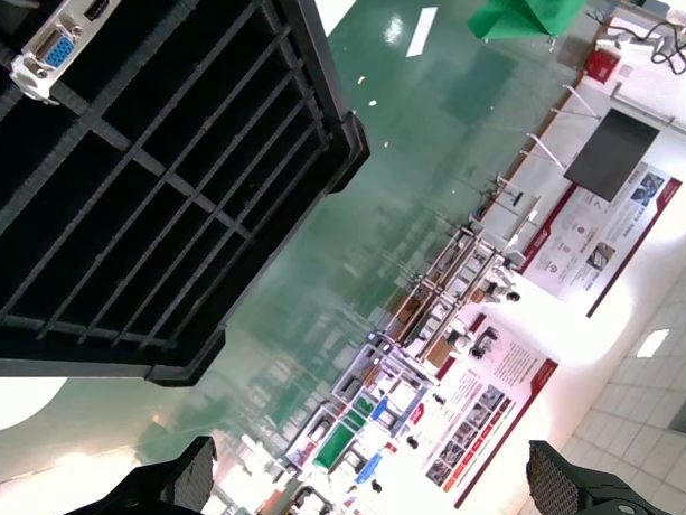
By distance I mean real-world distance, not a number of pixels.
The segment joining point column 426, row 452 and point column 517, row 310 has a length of 2.53 m.
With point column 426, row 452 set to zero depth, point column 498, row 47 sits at -2.77 m.
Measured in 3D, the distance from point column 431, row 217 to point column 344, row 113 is 4.92 m.
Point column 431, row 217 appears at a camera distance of 5.23 m.
